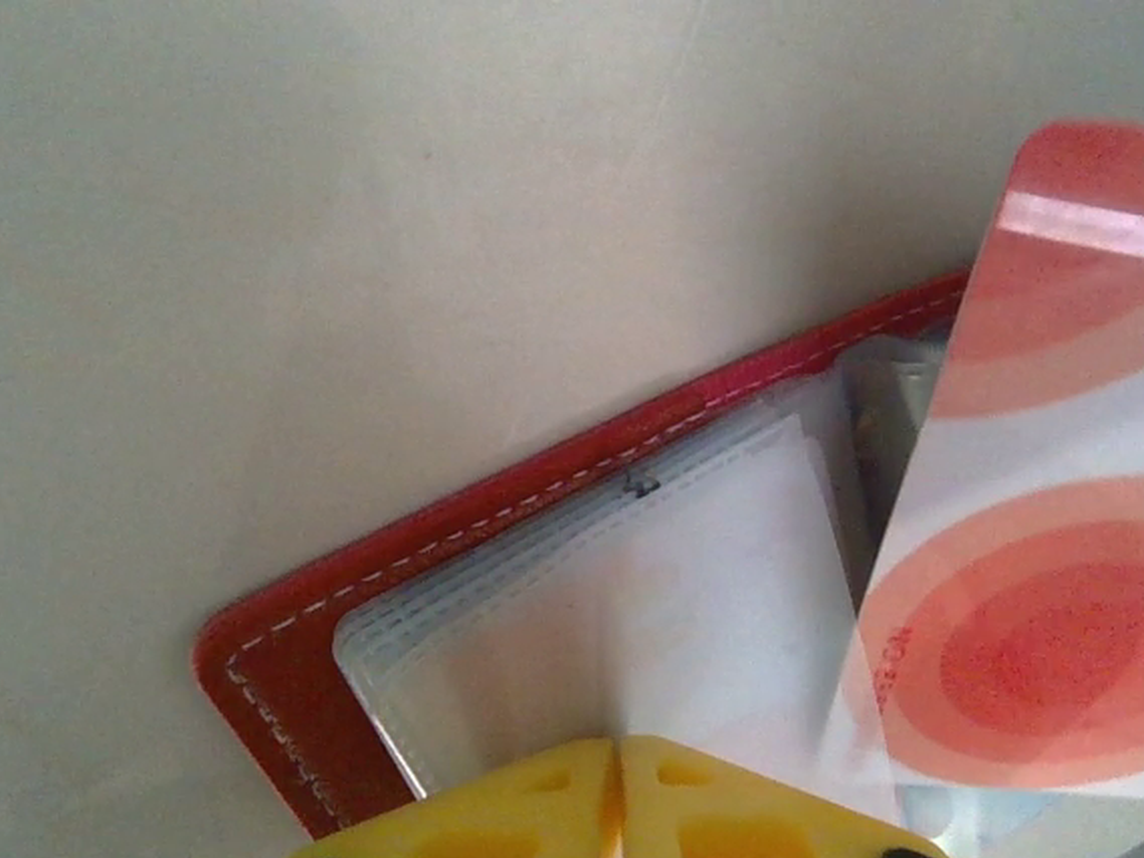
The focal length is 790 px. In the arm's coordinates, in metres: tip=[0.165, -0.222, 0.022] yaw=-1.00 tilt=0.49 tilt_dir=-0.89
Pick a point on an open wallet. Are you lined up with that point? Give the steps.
Open wallet: pixel (284, 672)
Going straight down, the gripper lands at: (575, 729)
Error right in the picture ≈ -0.033 m
Error up in the picture ≈ 0.022 m
Picture right, in the arm's axes = (cos(yaw), sin(yaw)) = (cos(-1.00), sin(-1.00)) = (0.540, -0.841)
Picture up, in the arm's axes = (-sin(yaw), cos(yaw)) = (0.841, 0.540)
Move = error right * picture right + error up * picture up = -0.033 * (0.540, -0.841) + 0.022 * (0.841, 0.540) = (0.001, 0.040) m
New position = tip + move = (0.165, -0.222) + (0.001, 0.040) = (0.166, -0.182) m
Distance to move = sqrt(0.001^2 + 0.040^2) = 0.040 m
Lined up (within 0.02 m)? 0.040 >= 0.02, so no
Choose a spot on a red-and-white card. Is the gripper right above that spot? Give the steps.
Red-and-white card: pixel (1048, 541)
Going straight down, the gripper lands at: (575, 729)
Error right in the picture ≈ 0.042 m
Error up in the picture ≈ 0.030 m
Picture right, in the arm's axes = (cos(yaw), sin(yaw)) = (cos(-1.00), sin(-1.00)) = (0.540, -0.841)
Picture up, in the arm's axes = (-sin(yaw), cos(yaw)) = (0.841, 0.540)
Move = error right * picture right + error up * picture up = 0.042 * (0.540, -0.841) + 0.030 * (0.841, 0.540) = (0.048, -0.019) m
New position = tip + move = (0.165, -0.222) + (0.048, -0.019) = (0.213, -0.241) m
Distance to move = sqrt(0.048^2 + (-0.019)^2) = 0.052 m
Lined up (within 0.02 m)? 0.052 >= 0.02, so no
